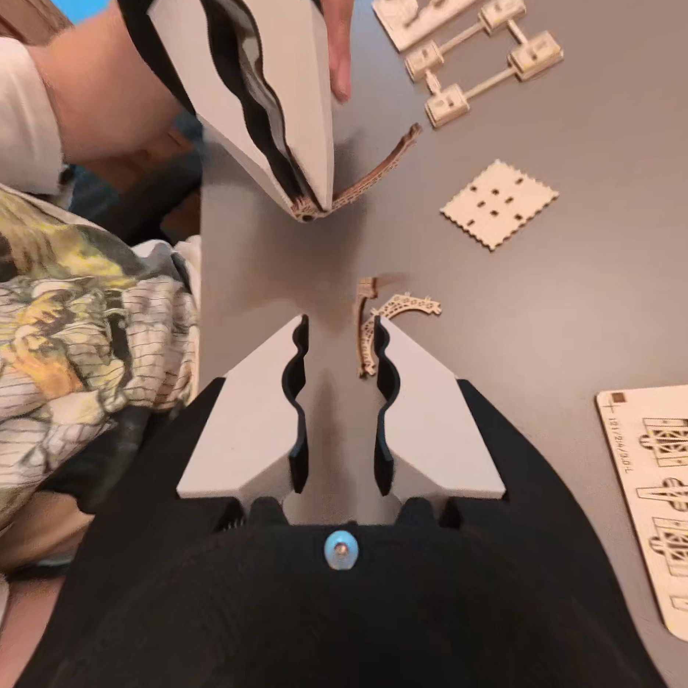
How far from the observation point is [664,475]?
122 mm

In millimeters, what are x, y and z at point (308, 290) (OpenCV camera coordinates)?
(-27, -41, 227)

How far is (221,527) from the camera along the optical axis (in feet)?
0.189

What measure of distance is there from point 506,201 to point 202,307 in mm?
253

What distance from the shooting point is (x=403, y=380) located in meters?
0.092

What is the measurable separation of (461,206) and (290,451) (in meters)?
0.189

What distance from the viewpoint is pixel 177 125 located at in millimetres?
731

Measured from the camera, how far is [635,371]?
137 millimetres

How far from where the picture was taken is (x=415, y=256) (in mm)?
199

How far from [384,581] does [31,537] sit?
1.149 feet

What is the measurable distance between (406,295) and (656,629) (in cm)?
17.9

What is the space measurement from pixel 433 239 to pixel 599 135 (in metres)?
0.105

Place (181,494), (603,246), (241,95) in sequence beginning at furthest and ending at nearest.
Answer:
(603,246)
(241,95)
(181,494)

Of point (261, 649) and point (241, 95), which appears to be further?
point (241, 95)

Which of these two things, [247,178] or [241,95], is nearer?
[241,95]

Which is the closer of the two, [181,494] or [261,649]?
[261,649]

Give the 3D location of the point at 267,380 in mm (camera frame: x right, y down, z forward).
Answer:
(-24, 11, 92)

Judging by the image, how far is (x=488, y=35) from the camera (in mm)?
225

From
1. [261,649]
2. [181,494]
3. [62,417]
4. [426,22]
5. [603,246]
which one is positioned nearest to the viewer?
[261,649]

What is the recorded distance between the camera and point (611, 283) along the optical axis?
15.0 centimetres

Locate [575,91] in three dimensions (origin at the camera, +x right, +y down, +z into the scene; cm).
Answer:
(14.4, -15.7, 18.5)

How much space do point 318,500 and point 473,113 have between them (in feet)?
0.925

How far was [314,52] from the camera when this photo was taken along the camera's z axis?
0.105m
